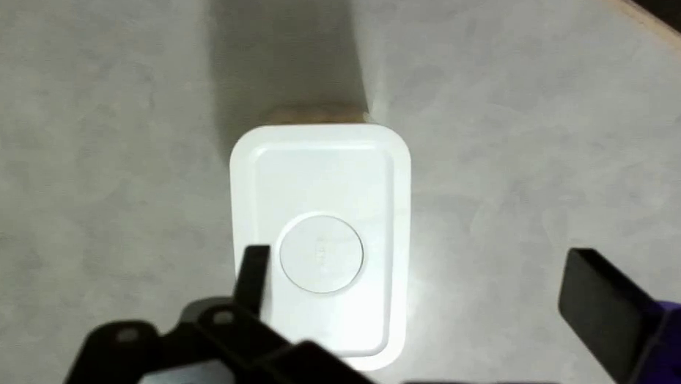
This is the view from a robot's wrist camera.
From the camera's viewpoint, the closer of the surface at (x=372, y=341) and the surface at (x=629, y=315) is the surface at (x=629, y=315).
The camera's distance to the lid at (x=320, y=180) comes out to 0.31 metres.
Measured from the camera, the surface at (x=564, y=283) is 0.16 metres away.
From the lens, the surface at (x=249, y=23) is about 0.45 metres away.
The estimated distance from the surface at (x=372, y=341) to the lid at (x=320, y=180) is 0.11 metres.
The segment joining the surface at (x=352, y=75) and the surface at (x=155, y=178) has a length of 0.20 metres.
